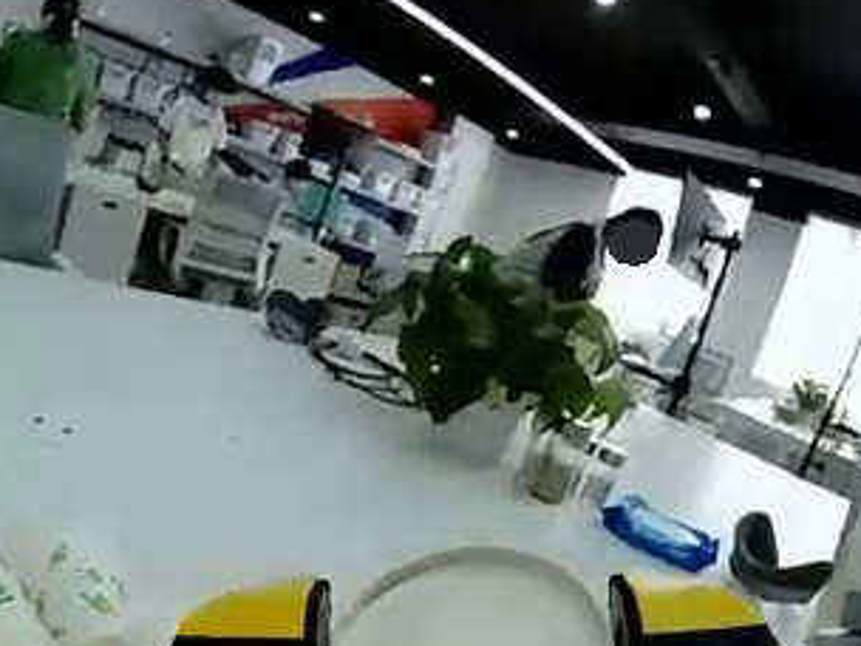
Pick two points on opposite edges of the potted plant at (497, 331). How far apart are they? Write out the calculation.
Real size ≈ 32.3 cm
Opposite edges: (453, 245), (548, 429)
Apparent size = √((548 - 453)² + (429 - 245)²) = 207 px
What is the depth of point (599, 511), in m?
0.827
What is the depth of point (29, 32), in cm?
166.5
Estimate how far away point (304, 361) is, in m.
1.055
